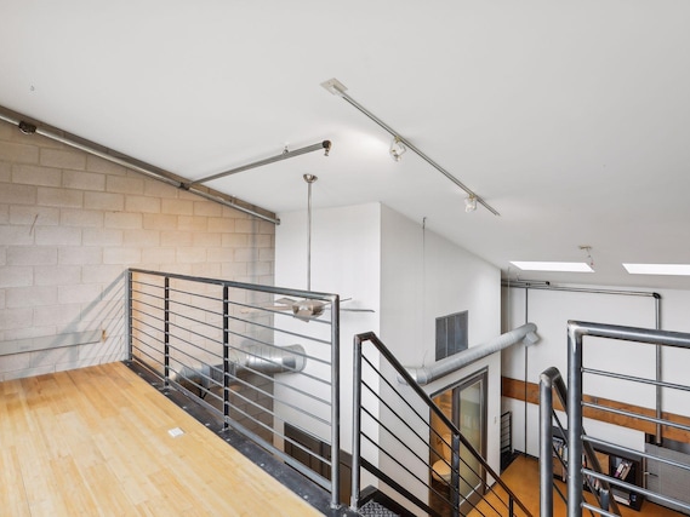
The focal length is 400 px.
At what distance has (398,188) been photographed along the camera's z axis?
396 cm

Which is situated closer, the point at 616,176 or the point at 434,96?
the point at 434,96

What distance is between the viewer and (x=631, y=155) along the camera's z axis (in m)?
2.64

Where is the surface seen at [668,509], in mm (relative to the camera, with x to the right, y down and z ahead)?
(5097, 3952, 6223)

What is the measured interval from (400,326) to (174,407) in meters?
2.60

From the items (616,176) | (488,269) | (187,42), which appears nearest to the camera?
(187,42)

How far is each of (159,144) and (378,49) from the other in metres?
2.75

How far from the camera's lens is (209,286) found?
5.19m

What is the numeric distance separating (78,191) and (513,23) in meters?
4.28

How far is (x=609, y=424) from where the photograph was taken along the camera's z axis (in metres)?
6.95

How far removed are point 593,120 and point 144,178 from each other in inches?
174

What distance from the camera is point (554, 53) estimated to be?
1.88 metres

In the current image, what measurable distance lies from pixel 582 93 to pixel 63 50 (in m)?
3.17

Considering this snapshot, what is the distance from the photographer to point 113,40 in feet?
7.86

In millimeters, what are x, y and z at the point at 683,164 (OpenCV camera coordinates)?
(2245, -628, 2622)

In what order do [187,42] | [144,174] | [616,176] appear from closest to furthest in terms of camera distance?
1. [187,42]
2. [616,176]
3. [144,174]

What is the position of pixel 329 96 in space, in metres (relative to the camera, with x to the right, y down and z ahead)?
(-0.10, -1.04, 2.53)

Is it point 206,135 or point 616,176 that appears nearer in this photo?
point 616,176

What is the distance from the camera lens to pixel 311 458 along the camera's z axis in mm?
5469

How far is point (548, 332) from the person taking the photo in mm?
7553

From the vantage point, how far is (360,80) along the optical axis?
2.30 m

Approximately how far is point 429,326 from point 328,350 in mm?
1440
